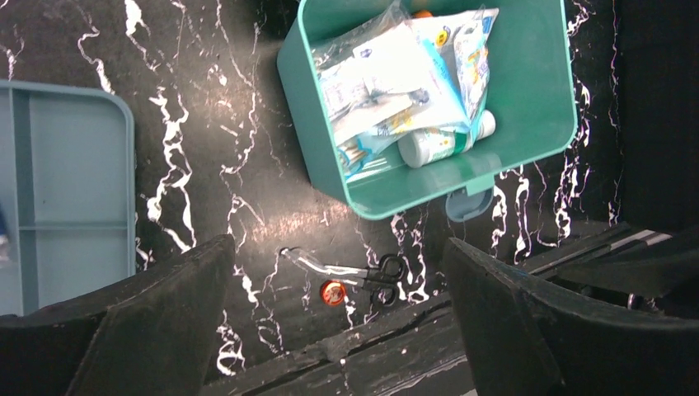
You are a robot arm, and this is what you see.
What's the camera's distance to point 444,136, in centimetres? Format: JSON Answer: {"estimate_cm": 34.5}
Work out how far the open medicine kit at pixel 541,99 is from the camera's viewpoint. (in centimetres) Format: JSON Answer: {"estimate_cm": 32.3}
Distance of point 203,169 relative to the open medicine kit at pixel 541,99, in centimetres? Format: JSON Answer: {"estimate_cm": 31.6}
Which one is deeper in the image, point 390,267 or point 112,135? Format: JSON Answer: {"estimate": "point 390,267"}
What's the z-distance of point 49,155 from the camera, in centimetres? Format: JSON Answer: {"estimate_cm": 28.5}
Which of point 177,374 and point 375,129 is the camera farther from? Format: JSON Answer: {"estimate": "point 375,129"}
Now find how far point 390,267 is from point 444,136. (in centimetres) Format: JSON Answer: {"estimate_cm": 15.7}
